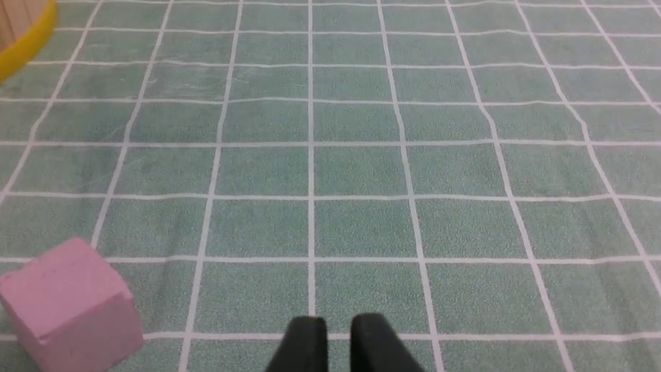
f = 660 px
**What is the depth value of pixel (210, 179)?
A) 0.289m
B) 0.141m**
A

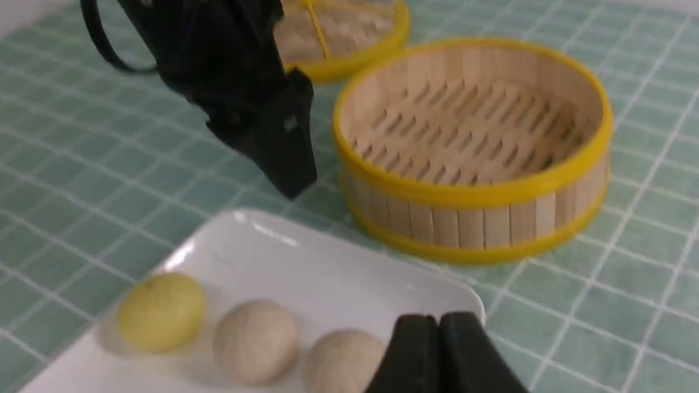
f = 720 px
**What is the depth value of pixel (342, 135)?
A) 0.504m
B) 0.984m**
A

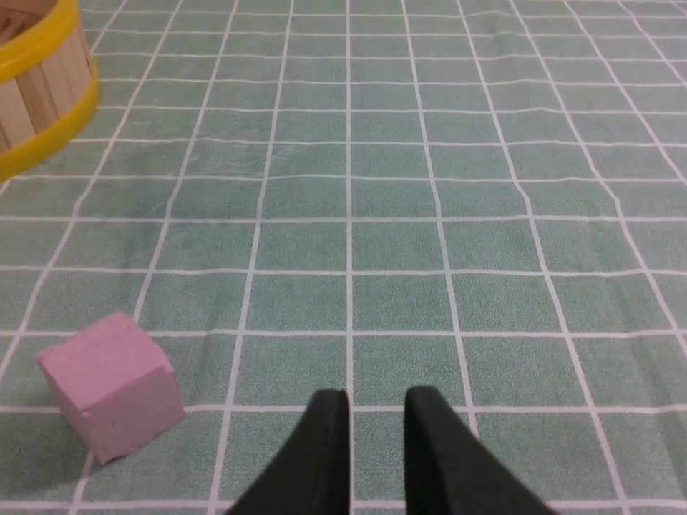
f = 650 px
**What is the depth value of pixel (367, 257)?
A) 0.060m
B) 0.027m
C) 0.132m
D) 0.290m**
D

